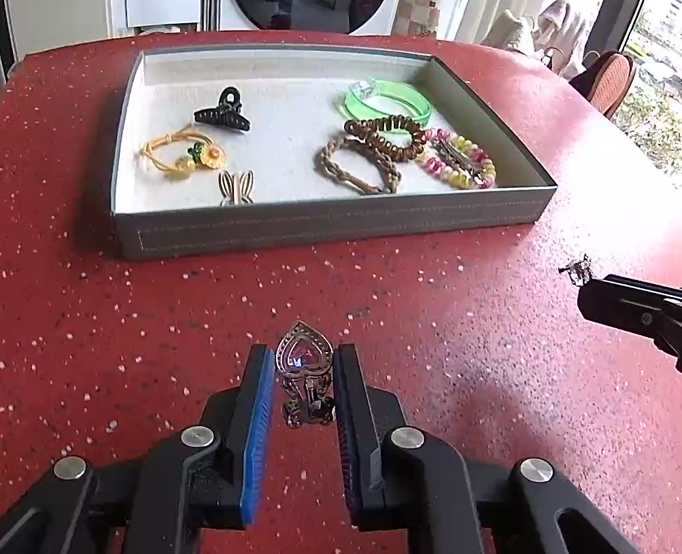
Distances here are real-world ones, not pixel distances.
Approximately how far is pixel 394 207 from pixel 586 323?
155mm

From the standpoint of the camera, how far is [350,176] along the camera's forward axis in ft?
0.891

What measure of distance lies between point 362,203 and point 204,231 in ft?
0.282

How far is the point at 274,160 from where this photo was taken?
0.915ft

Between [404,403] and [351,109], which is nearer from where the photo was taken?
[404,403]

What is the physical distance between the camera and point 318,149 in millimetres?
296

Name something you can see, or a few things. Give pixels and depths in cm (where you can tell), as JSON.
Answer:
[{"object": "yellow hair tie", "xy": [183, 156]}, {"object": "silver heart-shaped earring", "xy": [304, 376], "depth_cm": 12.0}, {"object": "grey tray", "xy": [334, 220], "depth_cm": 23.1}]

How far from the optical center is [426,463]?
0.233ft

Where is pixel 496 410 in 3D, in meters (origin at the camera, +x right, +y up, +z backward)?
(0.081, -0.070, -0.201)

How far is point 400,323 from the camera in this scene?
0.223 m

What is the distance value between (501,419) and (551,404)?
3.6cm

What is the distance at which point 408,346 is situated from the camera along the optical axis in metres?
0.215

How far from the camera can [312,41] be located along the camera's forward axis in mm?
443

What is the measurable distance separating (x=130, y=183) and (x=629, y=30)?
1399mm

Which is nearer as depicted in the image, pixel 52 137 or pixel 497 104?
pixel 52 137

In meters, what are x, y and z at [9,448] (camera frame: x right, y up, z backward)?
(-0.149, -0.083, -0.136)

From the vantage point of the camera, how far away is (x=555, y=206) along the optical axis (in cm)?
32.3

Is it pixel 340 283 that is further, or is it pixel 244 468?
pixel 340 283
